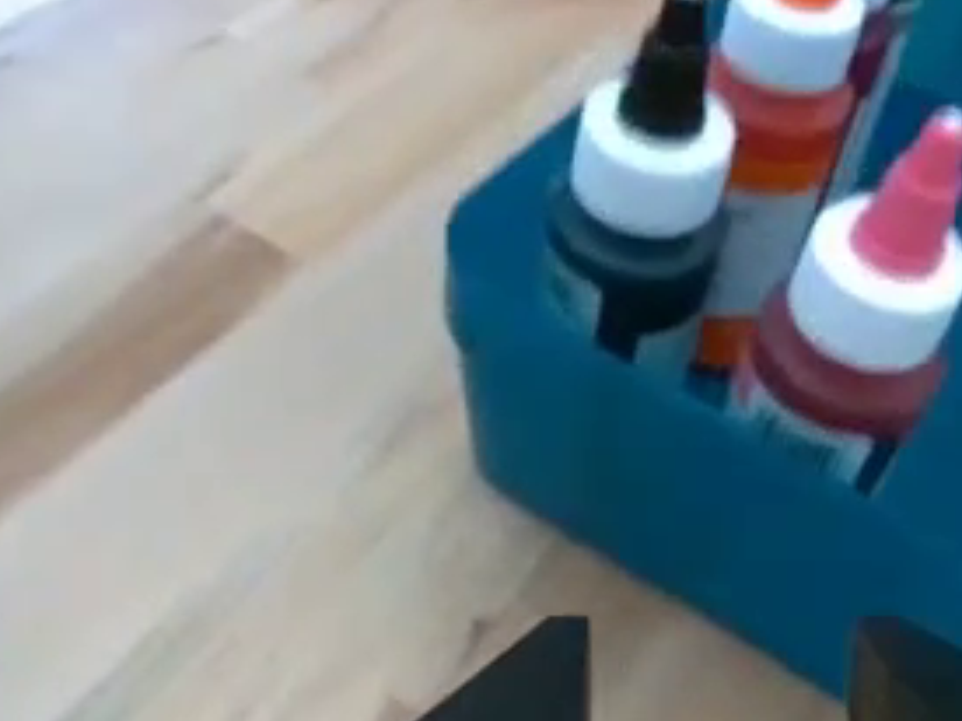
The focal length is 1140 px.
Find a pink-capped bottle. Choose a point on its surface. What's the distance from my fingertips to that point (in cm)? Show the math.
Where the fingertips would meet: pixel (732, 671), depth ≈ 11.0 cm
Pink-capped bottle: pixel (848, 337), depth ≈ 18.6 cm
Forward = object depth - fingertip depth = 18.6 - 11.0 = 7.6 cm
Right of the fingertips ≈ 2.6 cm
Down from the fingertips ≈ -4.1 cm
Distance = √(forward² + right² + down²) = √(7.6² + 2.6² + (-4.1)²) = 9.0 cm
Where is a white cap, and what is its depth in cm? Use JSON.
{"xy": [785, 43], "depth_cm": 22.6}
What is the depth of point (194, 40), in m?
0.346
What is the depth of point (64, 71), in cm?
32.7
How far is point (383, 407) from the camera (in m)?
0.274
